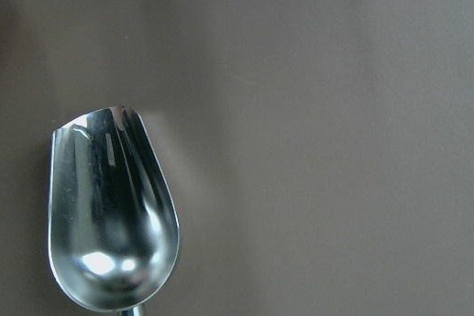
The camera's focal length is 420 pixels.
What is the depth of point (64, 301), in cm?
34.7
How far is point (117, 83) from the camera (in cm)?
33.5
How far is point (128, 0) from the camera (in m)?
0.331
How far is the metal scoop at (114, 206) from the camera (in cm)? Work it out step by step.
Actual size ~ 14.9 cm
Opposite edges: (114, 107), (114, 310)
Size in the image = 310 - 107 = 203 px
Depth = focal length * actual size / size in the image = 420 * 14.9 / 203 = 30.8 cm
